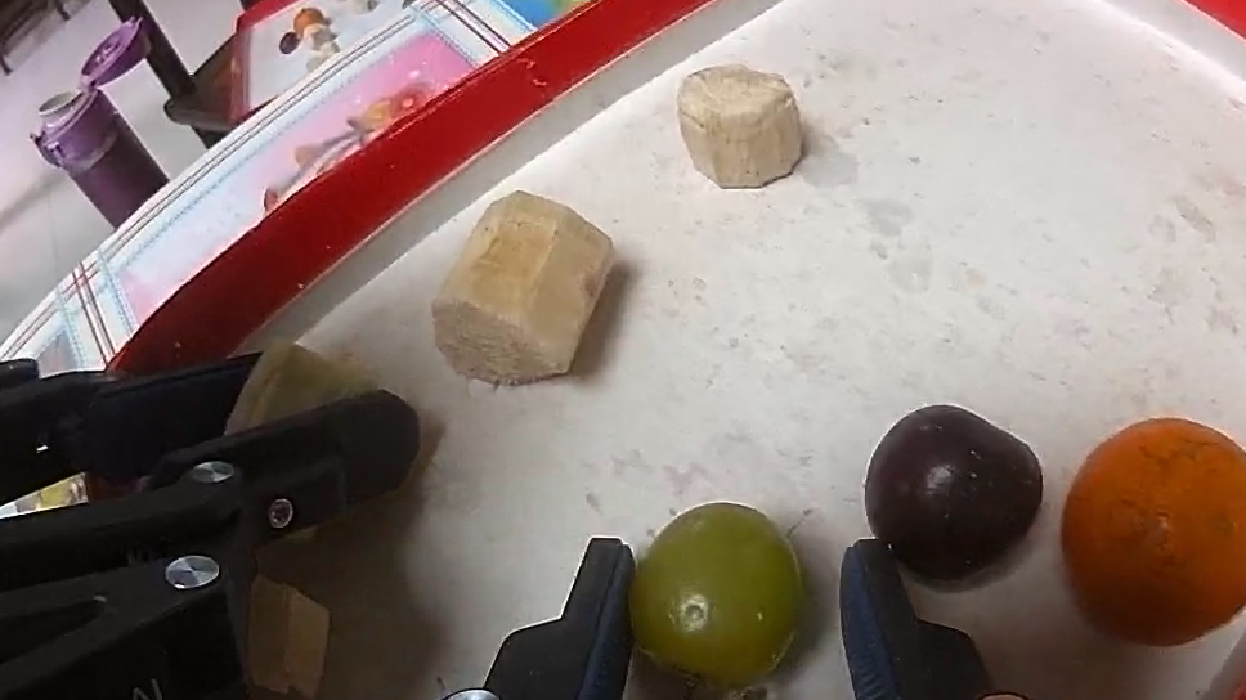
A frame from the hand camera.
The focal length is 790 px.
Quick one: the green round fruit at column 718, row 579 wider than 6 centimeters?
A. Yes B. No
=> B
right or left: to end up in the horizontal centre of the frame, which way does the orange at column 1169, row 510 move?
A. left B. right
=> A
To bring the green round fruit at column 718, row 579 to the orange at column 1169, row 510, should the robot move it toward the left or the right side of the image?
A. left B. right
=> B
